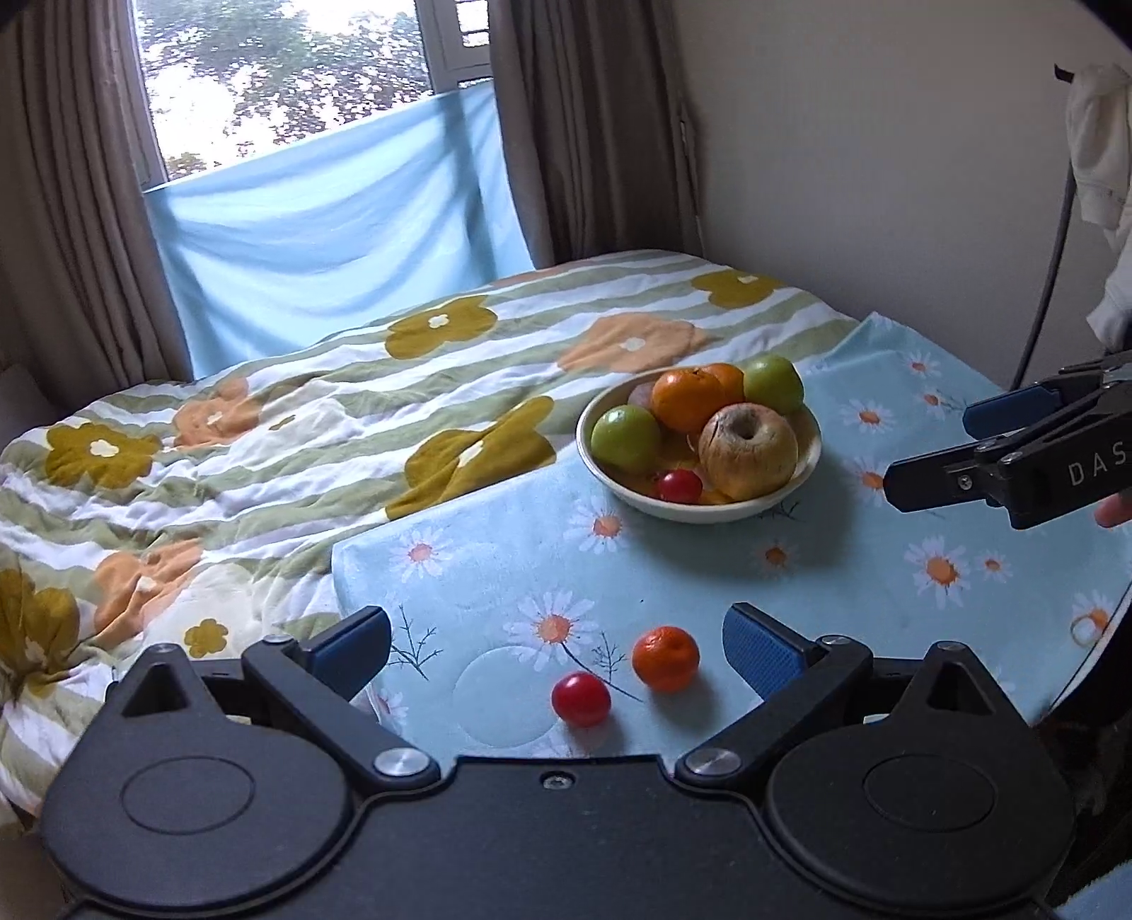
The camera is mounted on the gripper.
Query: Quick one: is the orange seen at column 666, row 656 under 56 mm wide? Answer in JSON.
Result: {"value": true}
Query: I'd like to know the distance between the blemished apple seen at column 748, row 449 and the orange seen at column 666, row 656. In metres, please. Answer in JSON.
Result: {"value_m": 0.152}
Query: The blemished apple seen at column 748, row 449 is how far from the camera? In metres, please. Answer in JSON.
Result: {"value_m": 0.336}
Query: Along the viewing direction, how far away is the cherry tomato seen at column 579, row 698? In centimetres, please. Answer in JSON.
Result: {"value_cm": 26.4}
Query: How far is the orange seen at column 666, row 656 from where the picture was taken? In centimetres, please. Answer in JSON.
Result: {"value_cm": 26.8}
